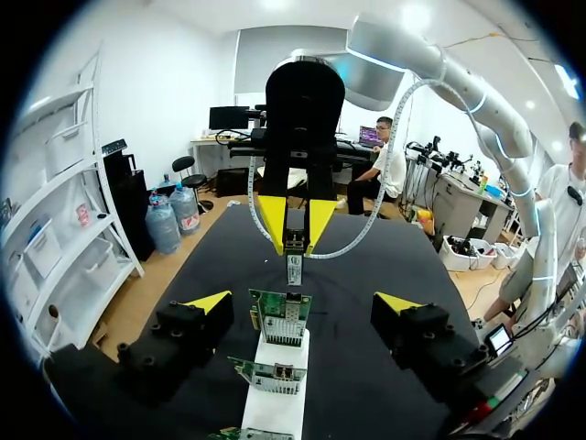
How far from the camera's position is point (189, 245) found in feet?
4.992

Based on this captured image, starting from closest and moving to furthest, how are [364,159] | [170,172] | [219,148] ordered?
1. [364,159]
2. [170,172]
3. [219,148]

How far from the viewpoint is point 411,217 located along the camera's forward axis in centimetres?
182.3

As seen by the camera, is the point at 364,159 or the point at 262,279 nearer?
the point at 364,159

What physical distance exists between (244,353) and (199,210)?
2.124 m

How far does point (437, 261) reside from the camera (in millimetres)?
452

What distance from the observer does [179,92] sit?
1.570 metres

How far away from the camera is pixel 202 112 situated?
2214 mm

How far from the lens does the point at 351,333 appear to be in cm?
28.9

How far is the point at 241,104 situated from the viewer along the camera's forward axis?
8.552 feet

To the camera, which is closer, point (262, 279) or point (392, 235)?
point (262, 279)

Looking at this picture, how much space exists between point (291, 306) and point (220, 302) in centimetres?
11.4

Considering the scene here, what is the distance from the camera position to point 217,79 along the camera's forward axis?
2236 mm

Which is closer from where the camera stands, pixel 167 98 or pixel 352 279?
pixel 352 279

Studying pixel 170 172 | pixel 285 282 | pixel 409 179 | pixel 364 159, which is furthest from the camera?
pixel 409 179

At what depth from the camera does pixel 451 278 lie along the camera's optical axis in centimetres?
137.6

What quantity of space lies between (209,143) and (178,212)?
1.141 meters

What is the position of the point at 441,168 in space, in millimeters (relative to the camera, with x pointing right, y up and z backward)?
(1465, 587, -1570)

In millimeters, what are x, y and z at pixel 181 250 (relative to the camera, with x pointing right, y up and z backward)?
(-1058, -233, -1449)

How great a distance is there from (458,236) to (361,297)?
1.928m

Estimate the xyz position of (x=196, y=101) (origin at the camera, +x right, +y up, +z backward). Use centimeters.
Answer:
(-146.9, 170.9, -198.0)

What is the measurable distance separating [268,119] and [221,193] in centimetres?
260.2

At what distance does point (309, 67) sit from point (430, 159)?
2117 millimetres
